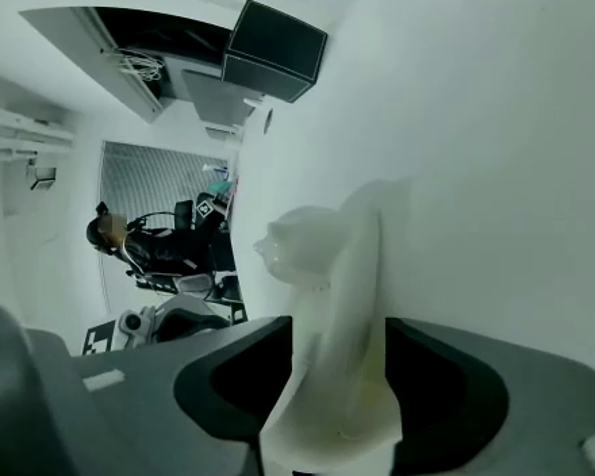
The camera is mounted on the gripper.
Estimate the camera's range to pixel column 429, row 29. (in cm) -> It's 6.8 centimeters away.
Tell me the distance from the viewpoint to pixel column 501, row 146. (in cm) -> It's roughly 4.9 centimeters from the lens.
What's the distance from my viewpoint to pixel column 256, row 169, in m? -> I'd say 0.507 meters.
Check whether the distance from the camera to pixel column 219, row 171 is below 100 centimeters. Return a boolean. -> false
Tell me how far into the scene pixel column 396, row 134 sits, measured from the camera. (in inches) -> Somewhere near 3.9 inches.
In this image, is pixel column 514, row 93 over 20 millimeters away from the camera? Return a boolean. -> true
